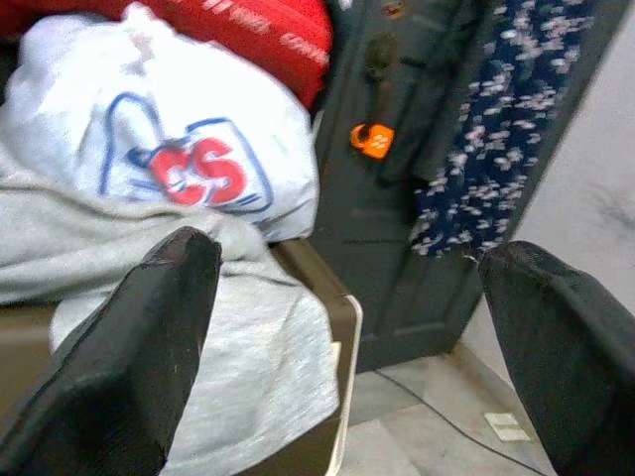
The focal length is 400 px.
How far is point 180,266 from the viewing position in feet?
0.253

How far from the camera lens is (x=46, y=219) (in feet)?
0.833

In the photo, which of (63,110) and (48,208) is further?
(63,110)

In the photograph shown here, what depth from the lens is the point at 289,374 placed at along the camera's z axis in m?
0.325

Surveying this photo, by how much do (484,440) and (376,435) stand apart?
0.343 meters

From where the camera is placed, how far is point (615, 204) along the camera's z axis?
3.407 feet

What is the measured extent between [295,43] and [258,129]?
0.123m

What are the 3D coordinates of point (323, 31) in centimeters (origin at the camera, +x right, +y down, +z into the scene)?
(0.8, -24.9, 49.0)

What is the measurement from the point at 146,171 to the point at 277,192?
140 mm

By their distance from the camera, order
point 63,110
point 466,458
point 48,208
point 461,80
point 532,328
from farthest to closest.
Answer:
1. point 466,458
2. point 461,80
3. point 63,110
4. point 48,208
5. point 532,328

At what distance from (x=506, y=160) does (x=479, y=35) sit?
1.100 ft

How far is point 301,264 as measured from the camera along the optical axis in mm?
450

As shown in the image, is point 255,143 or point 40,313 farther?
point 255,143

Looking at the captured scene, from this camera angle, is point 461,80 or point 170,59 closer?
point 170,59

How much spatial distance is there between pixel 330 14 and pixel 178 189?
0.315m

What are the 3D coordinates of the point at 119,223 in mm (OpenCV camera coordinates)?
(-141, -8, 285)

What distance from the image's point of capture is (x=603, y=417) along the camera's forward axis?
0.204ft

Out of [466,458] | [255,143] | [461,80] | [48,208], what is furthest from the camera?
[466,458]

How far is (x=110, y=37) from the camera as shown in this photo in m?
0.364

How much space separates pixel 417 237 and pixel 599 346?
3.351ft

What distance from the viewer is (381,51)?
0.781m

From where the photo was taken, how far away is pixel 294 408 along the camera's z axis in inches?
12.87

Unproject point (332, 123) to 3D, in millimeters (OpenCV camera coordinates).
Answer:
(32, -230, 830)
